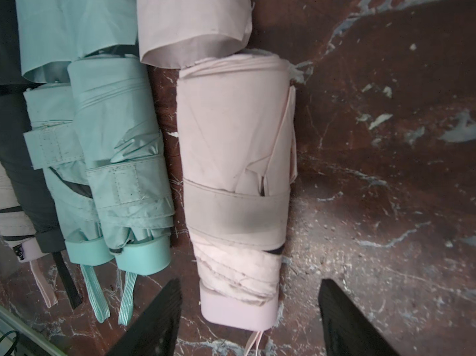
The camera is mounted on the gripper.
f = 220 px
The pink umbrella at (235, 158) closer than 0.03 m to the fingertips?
no
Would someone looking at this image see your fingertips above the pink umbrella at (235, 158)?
no
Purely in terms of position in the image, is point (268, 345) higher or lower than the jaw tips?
lower
